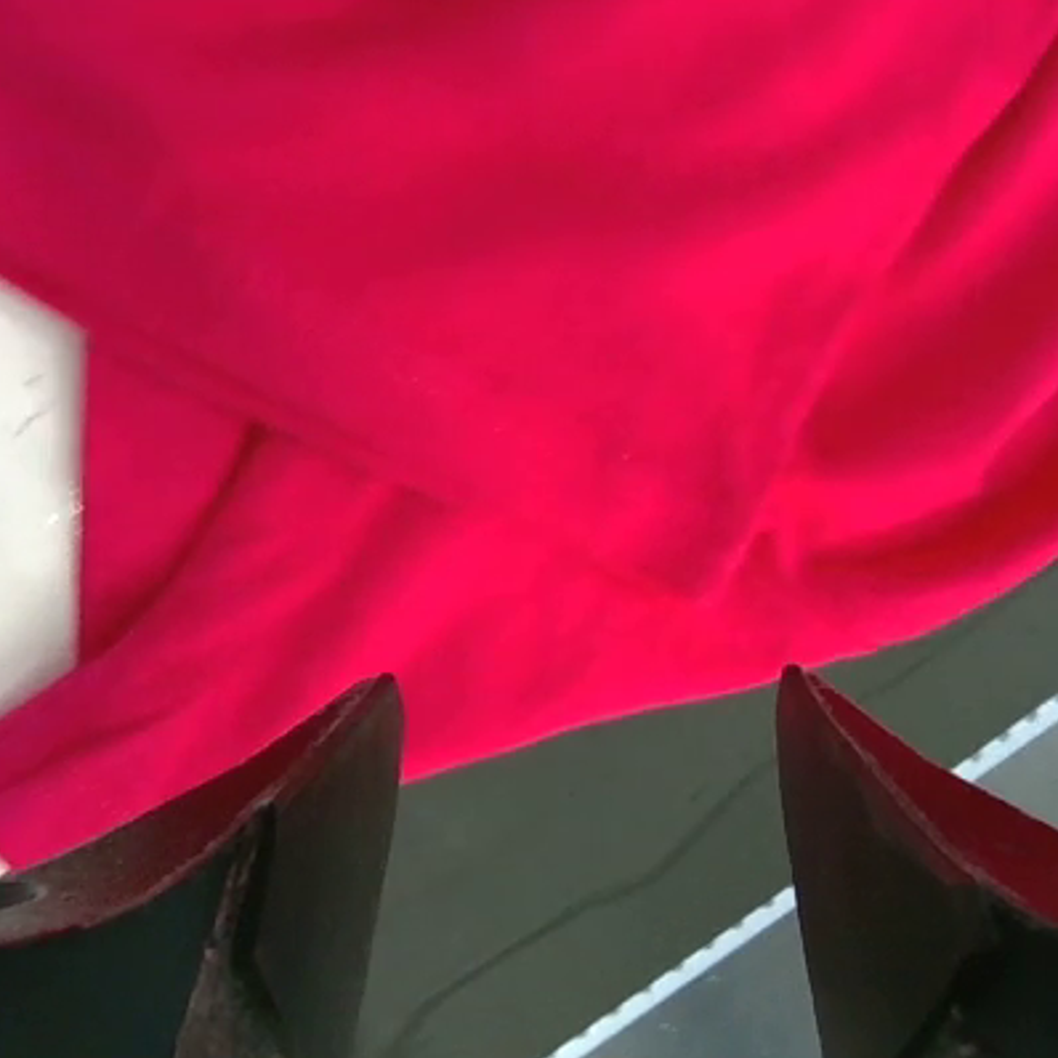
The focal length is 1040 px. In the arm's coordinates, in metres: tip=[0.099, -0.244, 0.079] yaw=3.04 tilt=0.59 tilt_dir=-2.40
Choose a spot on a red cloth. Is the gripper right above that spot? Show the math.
Red cloth: pixel (607, 325)
Where the gripper would land: (448, 530)
Error right in the picture: about 0.032 m
Error up in the picture: about 0.037 m
Picture right, in the arm's axes = (cos(yaw), sin(yaw)) = (cos(3.04), sin(3.04)) = (-0.995, 0.101)
Picture up, in the arm's axes = (-sin(yaw), cos(yaw)) = (-0.101, -0.995)
Move = error right * picture right + error up * picture up = 0.032 * (-0.995, 0.101) + 0.037 * (-0.101, -0.995) = (-0.036, -0.034) m
Goal = tip + move = (0.099, -0.244) + (-0.036, -0.034) = (0.063, -0.278) m
Length of the move = sqrt((-0.036)^2 + (-0.034)^2) = 0.050 m
Lined up (within 0.02 m)? 0.050 >= 0.02, so no
